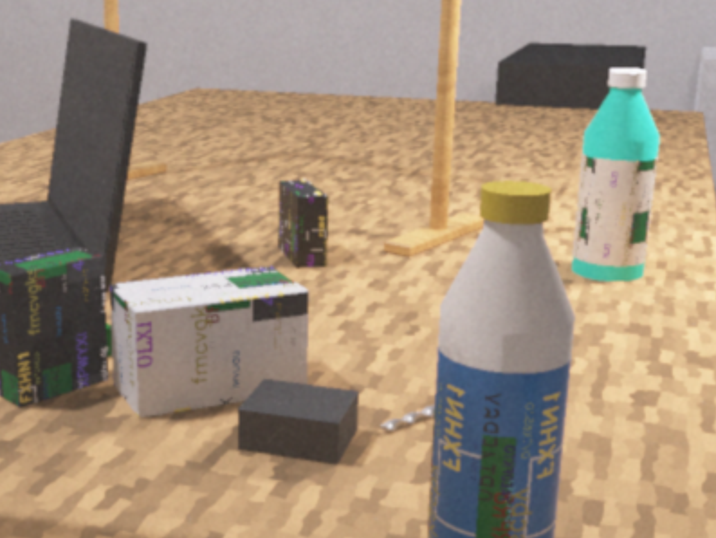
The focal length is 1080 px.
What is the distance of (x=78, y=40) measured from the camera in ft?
3.64

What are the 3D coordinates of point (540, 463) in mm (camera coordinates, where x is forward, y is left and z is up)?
(494, -81, -87)

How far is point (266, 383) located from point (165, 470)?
0.301 feet

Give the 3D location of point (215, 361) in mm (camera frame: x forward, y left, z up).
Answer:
(693, 93, -60)

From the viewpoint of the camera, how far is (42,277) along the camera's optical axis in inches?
26.64

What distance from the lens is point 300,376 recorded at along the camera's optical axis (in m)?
0.73

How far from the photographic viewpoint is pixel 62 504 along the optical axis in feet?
1.86

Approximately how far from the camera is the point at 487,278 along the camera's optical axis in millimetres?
478

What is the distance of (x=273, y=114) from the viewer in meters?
1.97

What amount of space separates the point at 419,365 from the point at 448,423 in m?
0.29

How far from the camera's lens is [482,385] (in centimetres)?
48.2

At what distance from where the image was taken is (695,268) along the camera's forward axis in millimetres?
1060

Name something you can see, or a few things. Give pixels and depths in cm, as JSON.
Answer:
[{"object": "box", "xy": [49, 325], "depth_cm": 68.9}, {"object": "bottle", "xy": [615, 185], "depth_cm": 98.3}]
